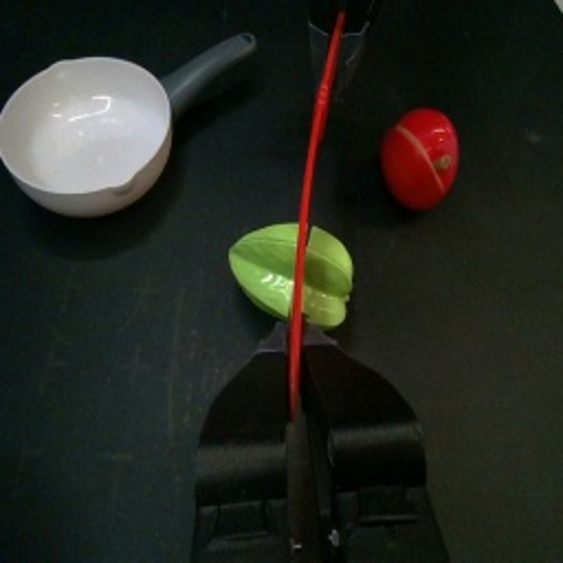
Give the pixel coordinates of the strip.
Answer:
(308,179)

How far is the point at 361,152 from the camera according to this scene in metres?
0.29

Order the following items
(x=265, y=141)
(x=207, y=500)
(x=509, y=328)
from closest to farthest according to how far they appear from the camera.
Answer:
(x=207, y=500) → (x=509, y=328) → (x=265, y=141)

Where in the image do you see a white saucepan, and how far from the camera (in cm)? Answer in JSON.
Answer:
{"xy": [84, 135], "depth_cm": 27.1}

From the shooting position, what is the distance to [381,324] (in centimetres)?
22.4

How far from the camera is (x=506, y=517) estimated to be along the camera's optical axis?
183 millimetres

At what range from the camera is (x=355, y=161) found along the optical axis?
28.1 centimetres

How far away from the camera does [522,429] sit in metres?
0.20

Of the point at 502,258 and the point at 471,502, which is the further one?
the point at 502,258

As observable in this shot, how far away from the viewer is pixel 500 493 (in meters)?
0.19

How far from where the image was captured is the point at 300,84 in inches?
12.51

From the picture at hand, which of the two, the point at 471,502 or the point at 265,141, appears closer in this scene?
the point at 471,502

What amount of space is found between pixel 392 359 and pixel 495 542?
0.09 meters

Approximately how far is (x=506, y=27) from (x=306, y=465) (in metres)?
0.41

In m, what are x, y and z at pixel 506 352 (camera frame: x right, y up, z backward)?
(0.145, -0.033, -0.220)

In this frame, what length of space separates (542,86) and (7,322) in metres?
0.47

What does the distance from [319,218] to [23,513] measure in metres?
0.22

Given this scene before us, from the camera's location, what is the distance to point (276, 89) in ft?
1.03

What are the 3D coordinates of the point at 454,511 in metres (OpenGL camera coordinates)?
(0.092, -0.091, -0.183)
